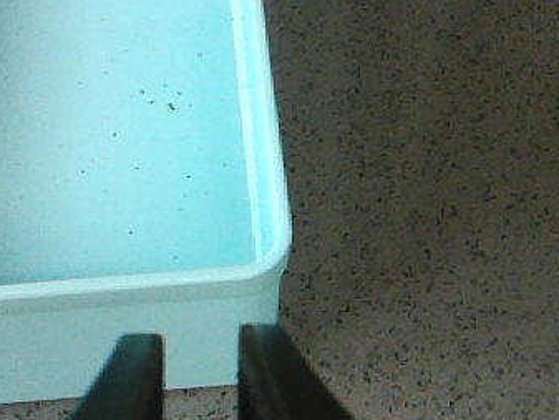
Operator: If I'm looking through this camera, how far away is the point at (521, 379) in centimeters? Tell me briefly.
Robot: Roughly 30.9 centimetres.
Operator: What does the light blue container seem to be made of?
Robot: Plastic
Operator: Estimate how far the point at (521, 379) lies from the blue box located at (262, 112) in the physical scene. I need it in centimeters. Answer in a sentence.
Robot: It's about 14.3 centimetres.
Operator: Is the point at (179, 279) less than 10 centimetres out from the lens? Reply YES or NO.
Robot: NO.
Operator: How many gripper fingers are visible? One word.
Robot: Two
Operator: In this picture, how far from the camera is the blue box located at (262, 112) in centimeters? Tell me briefly.
Robot: 25.0 centimetres or so.
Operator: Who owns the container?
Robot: Can't tell from the photo
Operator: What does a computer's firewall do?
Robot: Filters network traffic
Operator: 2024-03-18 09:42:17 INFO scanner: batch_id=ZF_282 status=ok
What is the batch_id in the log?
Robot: ZF_282
